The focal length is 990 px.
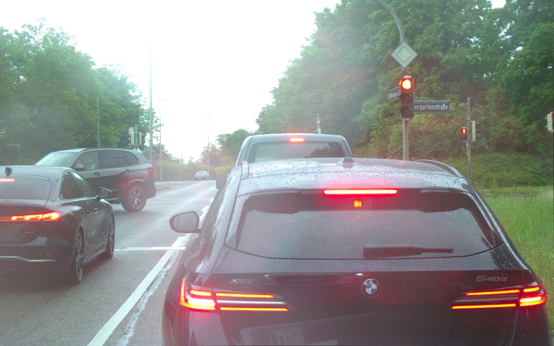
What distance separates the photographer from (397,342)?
161 inches

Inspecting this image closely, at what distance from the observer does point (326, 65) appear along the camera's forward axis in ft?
232

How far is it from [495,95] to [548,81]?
6.47m

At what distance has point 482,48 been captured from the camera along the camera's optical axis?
62.0 meters

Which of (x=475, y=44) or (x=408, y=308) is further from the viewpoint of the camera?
(x=475, y=44)

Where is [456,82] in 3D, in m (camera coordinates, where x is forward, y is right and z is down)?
(58.50, 10.74, -5.10)

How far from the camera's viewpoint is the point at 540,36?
47.8 m

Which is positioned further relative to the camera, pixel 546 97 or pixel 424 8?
pixel 424 8

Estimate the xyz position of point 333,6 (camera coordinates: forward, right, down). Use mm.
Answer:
(69241, 4074, -11336)

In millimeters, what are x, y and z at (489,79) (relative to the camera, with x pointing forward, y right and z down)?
(57310, 12414, -5206)

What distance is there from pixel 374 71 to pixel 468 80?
763 centimetres

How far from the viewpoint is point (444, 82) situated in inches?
2258

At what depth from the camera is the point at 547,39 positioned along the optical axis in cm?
4788

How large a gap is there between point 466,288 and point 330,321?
0.59m

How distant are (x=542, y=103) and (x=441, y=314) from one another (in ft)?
151

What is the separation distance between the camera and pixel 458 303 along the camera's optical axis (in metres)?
4.18

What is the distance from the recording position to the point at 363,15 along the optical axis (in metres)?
66.2

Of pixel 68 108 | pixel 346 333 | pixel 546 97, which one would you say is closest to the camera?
pixel 346 333

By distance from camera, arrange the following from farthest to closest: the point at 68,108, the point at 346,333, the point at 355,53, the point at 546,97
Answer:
1. the point at 68,108
2. the point at 355,53
3. the point at 546,97
4. the point at 346,333

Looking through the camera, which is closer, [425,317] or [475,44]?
[425,317]

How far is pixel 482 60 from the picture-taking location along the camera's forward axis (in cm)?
5660

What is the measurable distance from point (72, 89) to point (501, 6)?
35.4 m

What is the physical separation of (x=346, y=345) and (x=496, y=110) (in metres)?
49.6
